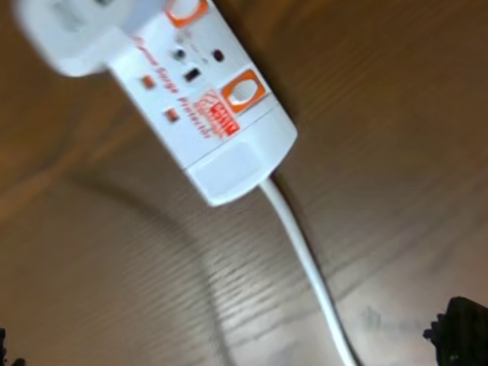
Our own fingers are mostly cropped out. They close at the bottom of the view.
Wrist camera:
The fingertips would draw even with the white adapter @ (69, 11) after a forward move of 14.7 cm.
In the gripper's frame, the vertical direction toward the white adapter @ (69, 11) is up.
